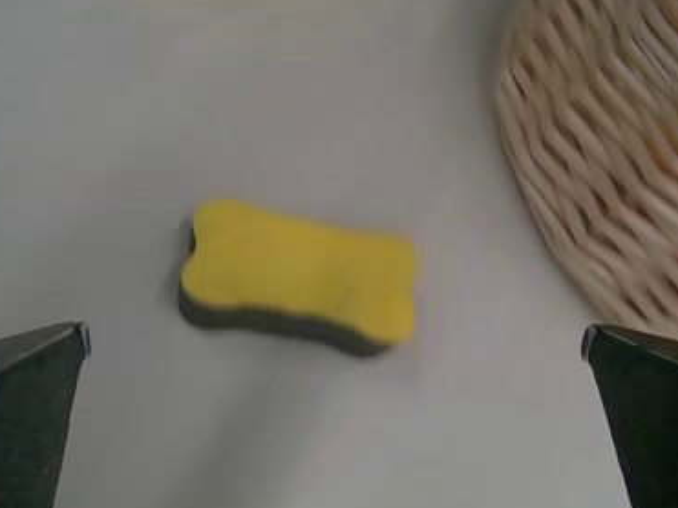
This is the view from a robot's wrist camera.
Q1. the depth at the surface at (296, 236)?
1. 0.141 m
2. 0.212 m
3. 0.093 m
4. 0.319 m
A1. 2. 0.212 m

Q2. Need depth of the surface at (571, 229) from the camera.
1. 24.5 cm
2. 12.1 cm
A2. 1. 24.5 cm

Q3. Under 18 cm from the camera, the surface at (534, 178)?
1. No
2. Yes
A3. 1. No

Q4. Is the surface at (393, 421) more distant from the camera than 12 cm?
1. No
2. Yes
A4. 2. Yes

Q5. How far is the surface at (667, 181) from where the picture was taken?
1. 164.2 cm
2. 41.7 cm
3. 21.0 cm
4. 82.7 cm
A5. 3. 21.0 cm

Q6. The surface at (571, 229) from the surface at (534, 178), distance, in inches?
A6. 0.9 in.

